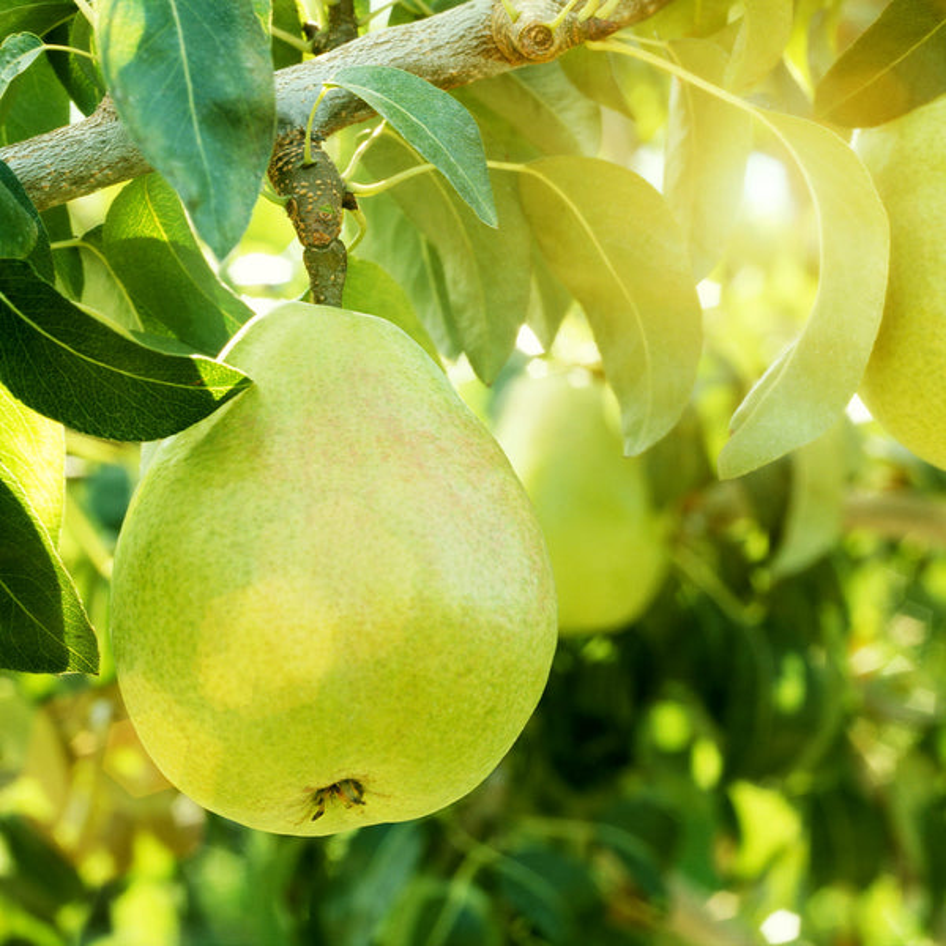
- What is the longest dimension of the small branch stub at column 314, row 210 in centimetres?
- about 3.3 cm
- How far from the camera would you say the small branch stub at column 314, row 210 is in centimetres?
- about 33.5 cm
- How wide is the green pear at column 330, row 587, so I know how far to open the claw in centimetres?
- about 7.4 cm
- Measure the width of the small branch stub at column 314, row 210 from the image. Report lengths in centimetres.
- about 1.2 cm
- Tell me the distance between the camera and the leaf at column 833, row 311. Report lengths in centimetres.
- about 34.3 cm
